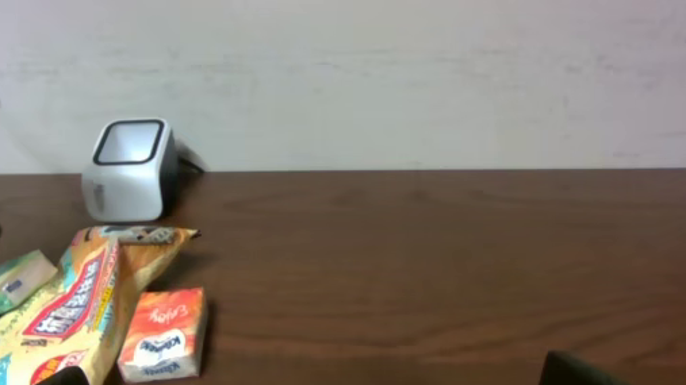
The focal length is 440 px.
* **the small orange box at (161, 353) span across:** 0.053 meters.
